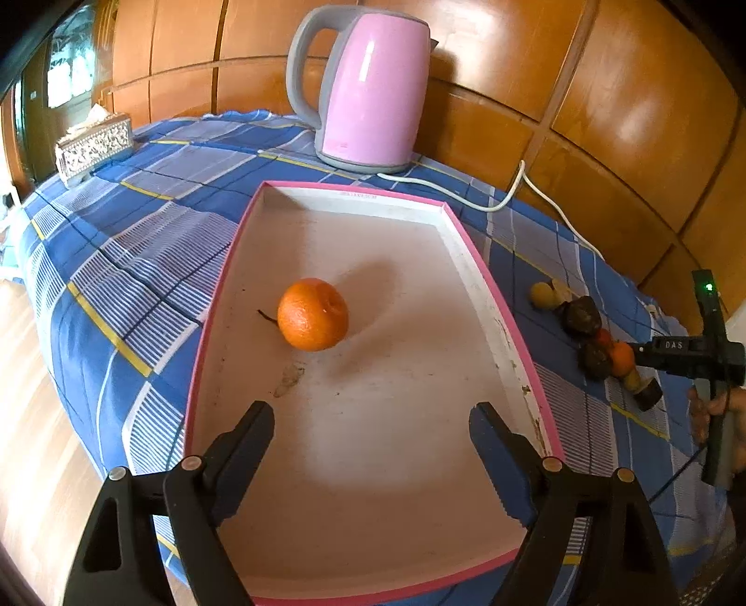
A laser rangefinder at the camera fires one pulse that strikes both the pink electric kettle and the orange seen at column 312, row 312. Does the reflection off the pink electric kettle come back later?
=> yes
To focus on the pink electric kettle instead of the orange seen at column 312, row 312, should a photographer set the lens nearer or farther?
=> farther
